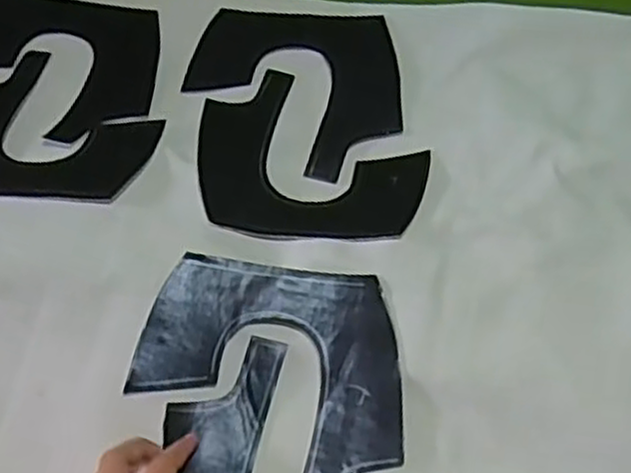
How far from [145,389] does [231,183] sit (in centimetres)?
16.9

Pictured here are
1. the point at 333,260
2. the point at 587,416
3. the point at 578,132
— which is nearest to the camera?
the point at 587,416

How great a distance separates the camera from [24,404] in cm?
51.4

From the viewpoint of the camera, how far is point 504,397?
512 millimetres

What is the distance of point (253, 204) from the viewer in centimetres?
57.7

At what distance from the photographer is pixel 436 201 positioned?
578 mm

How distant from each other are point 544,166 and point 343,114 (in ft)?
0.543

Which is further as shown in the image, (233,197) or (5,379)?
(233,197)

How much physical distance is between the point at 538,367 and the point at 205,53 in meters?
0.384

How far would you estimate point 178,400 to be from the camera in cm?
51.5

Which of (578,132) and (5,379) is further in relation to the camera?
(578,132)

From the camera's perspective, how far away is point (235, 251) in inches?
21.55

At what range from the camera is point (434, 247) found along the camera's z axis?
553mm

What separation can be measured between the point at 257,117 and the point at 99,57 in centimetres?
16.1

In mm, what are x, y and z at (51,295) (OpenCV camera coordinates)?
(-185, 42, 535)

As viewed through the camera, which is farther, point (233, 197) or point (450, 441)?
point (233, 197)

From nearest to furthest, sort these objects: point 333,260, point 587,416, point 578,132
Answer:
point 587,416 → point 333,260 → point 578,132

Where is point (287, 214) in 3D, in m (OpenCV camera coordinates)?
(-0.021, -0.017, 0.574)

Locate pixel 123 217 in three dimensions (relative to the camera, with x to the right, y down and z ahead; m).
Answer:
(-0.140, -0.014, 0.558)

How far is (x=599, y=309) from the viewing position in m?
0.524

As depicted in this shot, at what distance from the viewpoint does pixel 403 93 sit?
64.9cm

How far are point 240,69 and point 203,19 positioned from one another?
7.0cm

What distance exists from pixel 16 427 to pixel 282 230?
0.743ft
